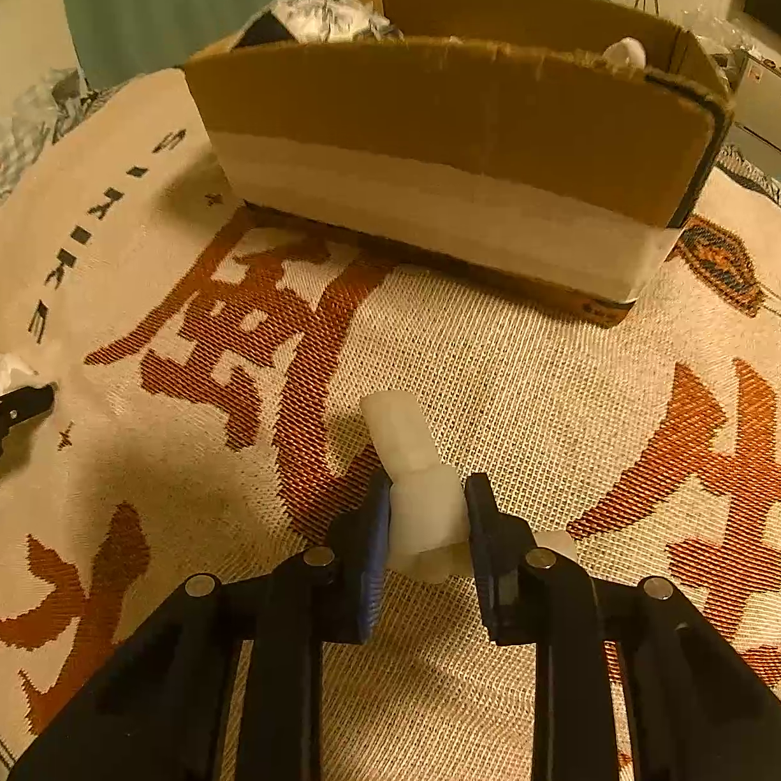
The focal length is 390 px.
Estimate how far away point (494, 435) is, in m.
0.138
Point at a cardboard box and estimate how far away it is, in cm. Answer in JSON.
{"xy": [461, 138], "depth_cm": 10.2}
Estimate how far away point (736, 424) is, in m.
0.134
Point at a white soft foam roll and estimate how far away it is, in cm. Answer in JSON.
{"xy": [410, 464], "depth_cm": 12.1}
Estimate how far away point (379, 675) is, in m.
0.101
